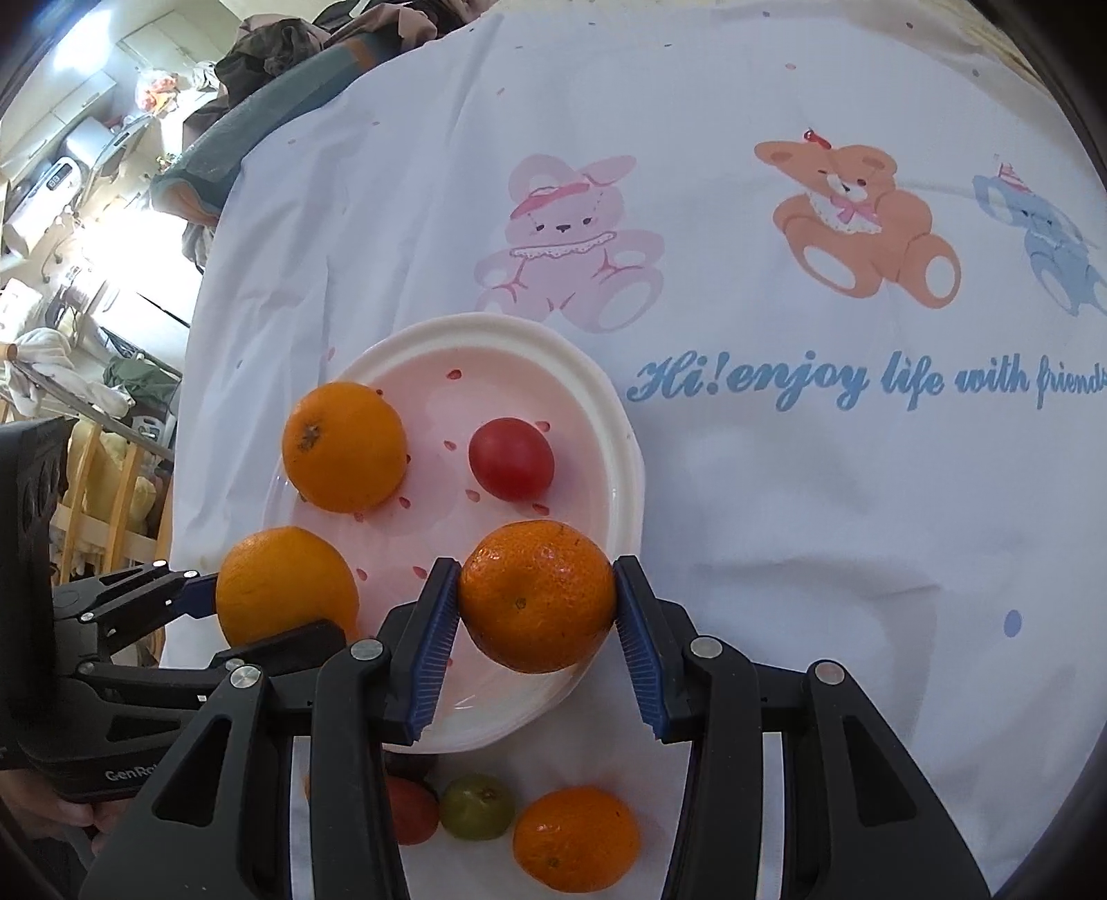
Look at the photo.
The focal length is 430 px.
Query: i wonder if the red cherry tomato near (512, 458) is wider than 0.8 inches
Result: Yes.
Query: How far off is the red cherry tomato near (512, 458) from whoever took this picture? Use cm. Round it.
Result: Maybe 16 centimeters.
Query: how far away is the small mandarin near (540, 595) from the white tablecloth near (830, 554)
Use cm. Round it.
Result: Looks like 10 centimeters.
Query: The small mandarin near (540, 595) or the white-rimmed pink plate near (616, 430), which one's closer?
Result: The small mandarin is nearer.
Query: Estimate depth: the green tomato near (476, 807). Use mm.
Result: It's roughly 118 millimeters from the lens.
